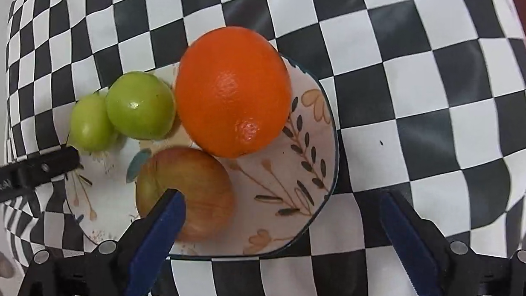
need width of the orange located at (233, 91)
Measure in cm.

7.5 cm

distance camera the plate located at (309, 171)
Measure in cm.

17.9 cm

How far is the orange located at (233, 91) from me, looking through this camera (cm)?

14.3 cm

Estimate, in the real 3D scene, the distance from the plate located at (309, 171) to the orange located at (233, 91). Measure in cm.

7.8 cm

